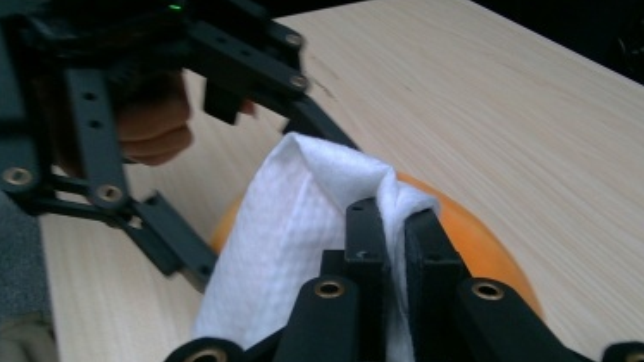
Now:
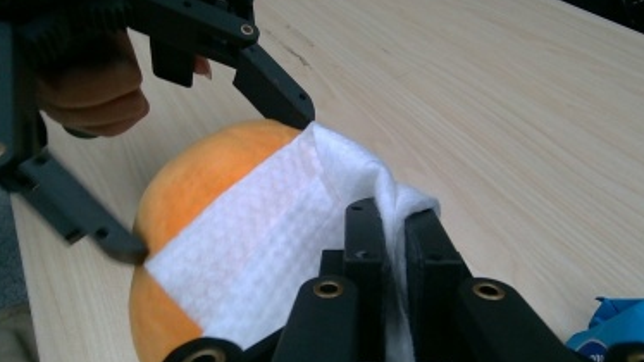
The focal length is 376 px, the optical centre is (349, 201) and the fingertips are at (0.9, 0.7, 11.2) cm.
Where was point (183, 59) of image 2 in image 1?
[232, 100]
